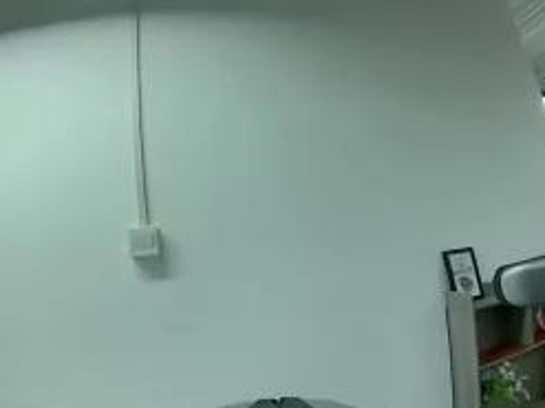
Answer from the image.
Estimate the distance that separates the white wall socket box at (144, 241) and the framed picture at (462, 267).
Approximately 1103 mm

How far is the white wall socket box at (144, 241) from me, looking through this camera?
Approximately 910 mm

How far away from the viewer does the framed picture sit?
Approximately 1157 mm

